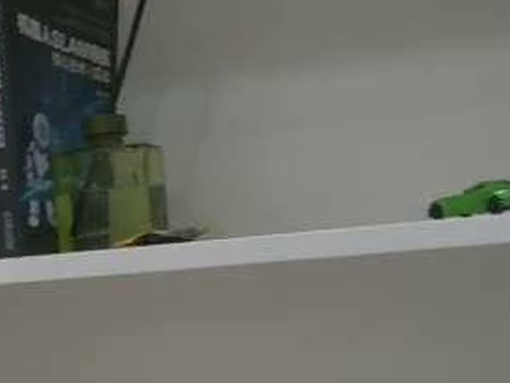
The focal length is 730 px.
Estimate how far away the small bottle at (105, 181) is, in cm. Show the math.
Actual span ≈ 9.6 cm
Opposite edges: (55, 186), (163, 176)
Span in the image = sqrt((163 - 55)^2 + (186 - 176)^2) = 108 px
Distance = focal length * actual span / span in the image = 730 * 9.6 / 108 = 64.9 cm
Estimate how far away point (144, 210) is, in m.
0.614
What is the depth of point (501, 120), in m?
0.666
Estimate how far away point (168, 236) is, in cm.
57.1
